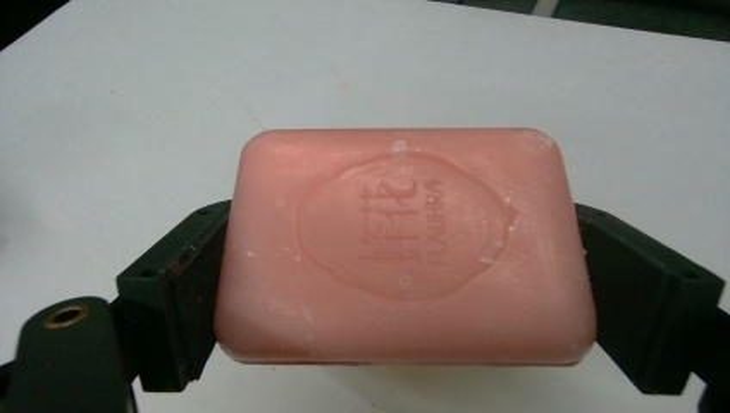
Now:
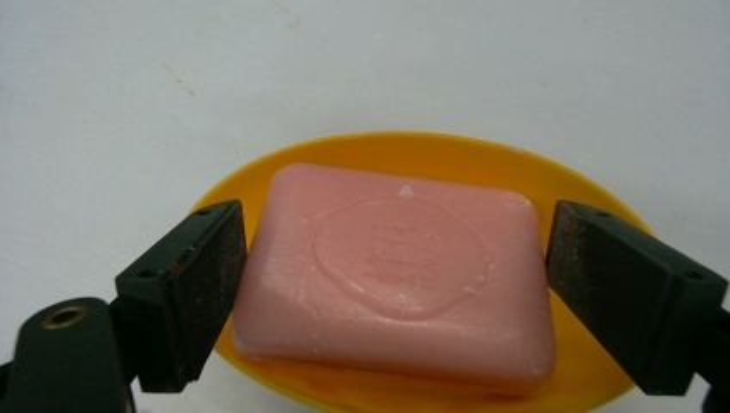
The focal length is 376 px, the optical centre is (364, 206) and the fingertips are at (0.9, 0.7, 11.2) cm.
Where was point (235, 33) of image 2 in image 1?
[300, 87]
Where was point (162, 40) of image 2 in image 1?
[245, 88]
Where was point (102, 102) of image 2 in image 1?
[197, 130]
